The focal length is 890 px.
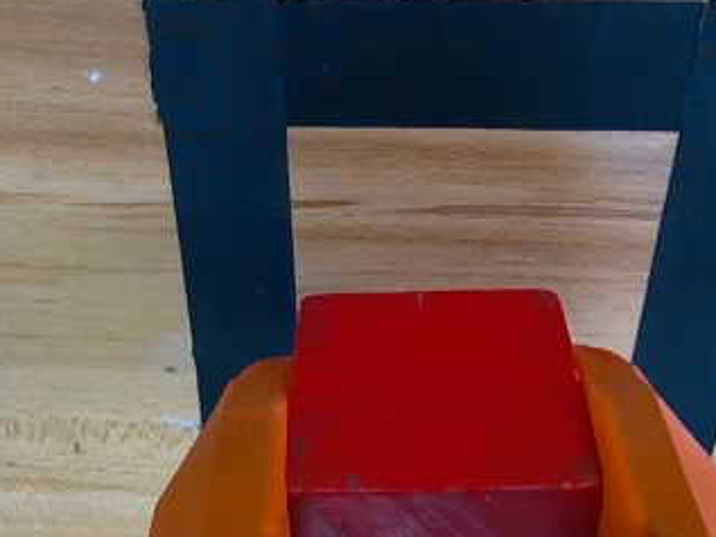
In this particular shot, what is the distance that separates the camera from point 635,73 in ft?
0.450

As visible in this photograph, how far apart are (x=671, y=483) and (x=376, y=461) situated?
1.41 inches

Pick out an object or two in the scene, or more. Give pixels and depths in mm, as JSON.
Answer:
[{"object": "tape square", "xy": [489, 64], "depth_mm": 138}, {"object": "red cube", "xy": [441, 441], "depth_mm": 113}]

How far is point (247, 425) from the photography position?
4.56 inches

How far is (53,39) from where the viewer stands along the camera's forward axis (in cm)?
14.1

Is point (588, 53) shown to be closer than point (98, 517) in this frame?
Yes

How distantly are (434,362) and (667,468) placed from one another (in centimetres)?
3.5

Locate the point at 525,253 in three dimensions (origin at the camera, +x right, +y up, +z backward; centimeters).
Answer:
(2.9, 0.2, -15.4)

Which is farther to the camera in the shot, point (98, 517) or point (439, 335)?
point (98, 517)

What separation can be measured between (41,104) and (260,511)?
0.263 feet

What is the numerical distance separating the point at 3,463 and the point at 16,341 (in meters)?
0.033

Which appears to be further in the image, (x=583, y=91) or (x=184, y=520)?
(x=583, y=91)

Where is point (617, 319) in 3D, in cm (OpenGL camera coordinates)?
(4.7, -0.9, -15.9)

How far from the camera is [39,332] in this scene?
0.551 feet

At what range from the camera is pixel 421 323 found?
131 mm

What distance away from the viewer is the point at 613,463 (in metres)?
0.105

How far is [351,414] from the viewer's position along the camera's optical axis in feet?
0.388

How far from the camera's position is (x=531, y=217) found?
0.150 metres
